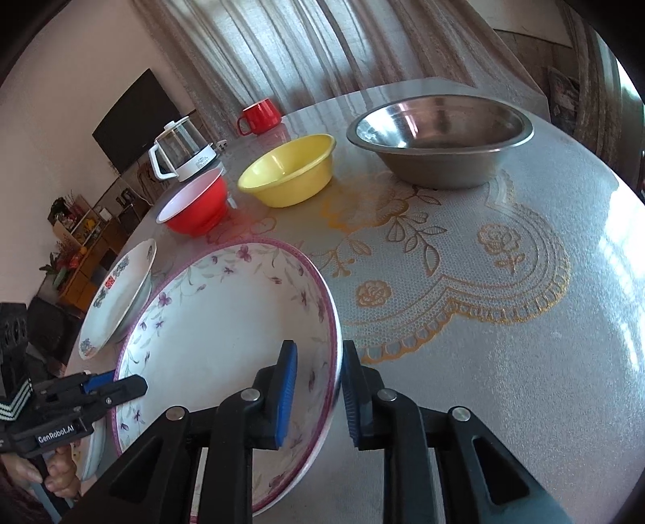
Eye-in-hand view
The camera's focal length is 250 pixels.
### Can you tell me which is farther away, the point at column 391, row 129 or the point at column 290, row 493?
the point at column 391, row 129

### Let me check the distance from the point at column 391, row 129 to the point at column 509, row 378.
9.5 in

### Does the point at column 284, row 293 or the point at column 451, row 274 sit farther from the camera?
the point at column 284, row 293

